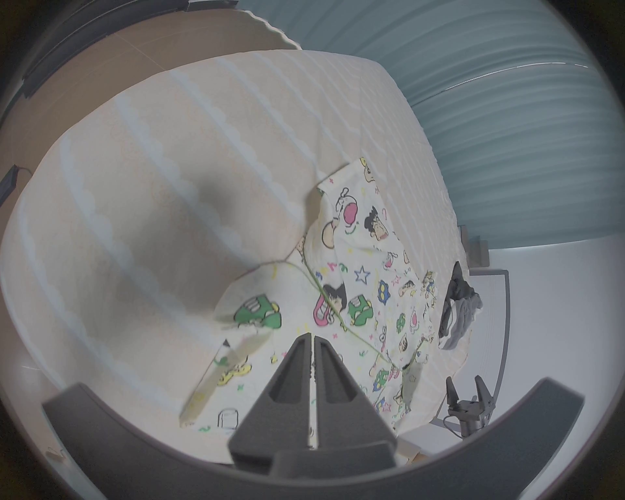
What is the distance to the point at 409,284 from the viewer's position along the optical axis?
336 mm

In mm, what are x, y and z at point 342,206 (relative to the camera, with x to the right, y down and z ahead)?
(41, -60, 229)

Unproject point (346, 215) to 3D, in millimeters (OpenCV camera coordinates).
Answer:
(46, -48, 230)

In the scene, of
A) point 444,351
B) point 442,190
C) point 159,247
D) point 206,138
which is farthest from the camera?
point 442,190

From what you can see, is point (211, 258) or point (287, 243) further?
point (287, 243)

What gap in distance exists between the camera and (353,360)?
0.714 feet

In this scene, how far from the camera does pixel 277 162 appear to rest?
0.182 m

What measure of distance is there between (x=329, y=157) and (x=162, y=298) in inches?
10.49

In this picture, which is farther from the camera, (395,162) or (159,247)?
(395,162)

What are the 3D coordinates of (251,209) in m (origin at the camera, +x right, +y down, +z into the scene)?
(-0.061, -0.040, 0.160)

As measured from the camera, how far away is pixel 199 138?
129mm

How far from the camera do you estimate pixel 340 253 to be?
211mm

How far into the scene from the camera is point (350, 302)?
22.0cm

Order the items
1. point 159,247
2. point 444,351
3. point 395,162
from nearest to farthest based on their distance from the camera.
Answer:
point 159,247, point 395,162, point 444,351

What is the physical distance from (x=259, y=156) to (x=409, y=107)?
107.5 cm

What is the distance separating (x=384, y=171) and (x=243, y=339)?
396mm

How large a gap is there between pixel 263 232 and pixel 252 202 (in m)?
0.032

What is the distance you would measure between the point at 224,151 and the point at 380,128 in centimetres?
41.5

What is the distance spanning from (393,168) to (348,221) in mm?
271

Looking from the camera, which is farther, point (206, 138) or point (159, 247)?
point (206, 138)

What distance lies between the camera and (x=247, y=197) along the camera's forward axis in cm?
15.9

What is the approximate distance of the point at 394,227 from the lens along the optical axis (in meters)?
0.340

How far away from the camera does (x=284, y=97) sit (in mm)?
197
